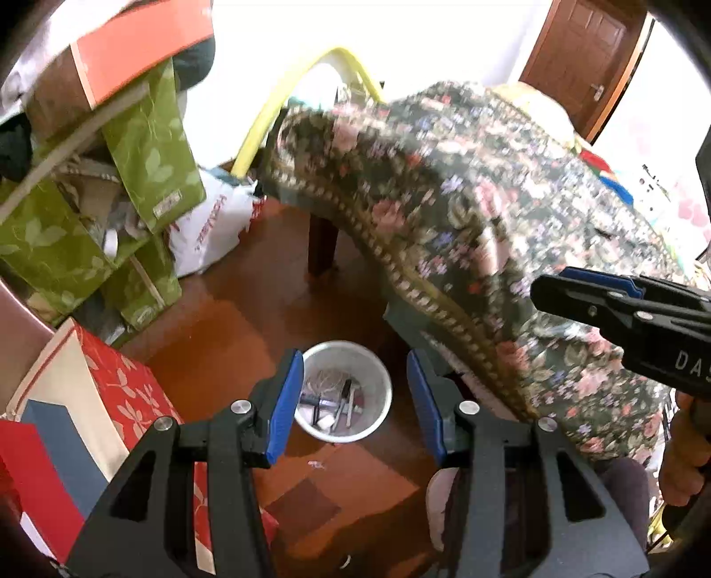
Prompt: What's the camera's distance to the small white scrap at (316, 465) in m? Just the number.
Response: 0.521

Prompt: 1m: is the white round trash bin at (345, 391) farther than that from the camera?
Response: no

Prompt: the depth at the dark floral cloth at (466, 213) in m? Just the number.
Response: 0.307

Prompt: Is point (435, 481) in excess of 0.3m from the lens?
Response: yes

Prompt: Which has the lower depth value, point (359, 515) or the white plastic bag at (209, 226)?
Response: point (359, 515)

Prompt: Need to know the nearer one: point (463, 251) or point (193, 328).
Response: point (463, 251)

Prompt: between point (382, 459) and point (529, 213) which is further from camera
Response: point (382, 459)

